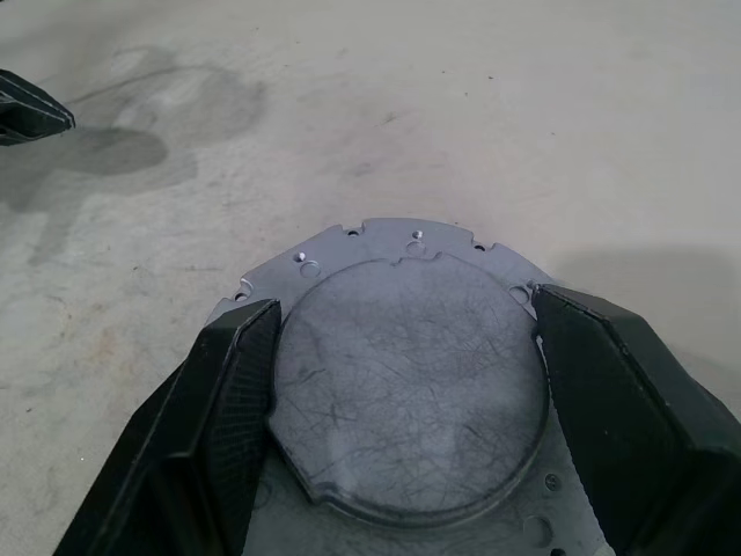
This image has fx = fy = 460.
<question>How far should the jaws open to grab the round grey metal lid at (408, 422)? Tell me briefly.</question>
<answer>The breadth of the round grey metal lid at (408, 422) is about 5.4 centimeters.</answer>
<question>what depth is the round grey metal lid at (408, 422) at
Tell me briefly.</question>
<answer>The depth of the round grey metal lid at (408, 422) is 8.6 centimeters.</answer>
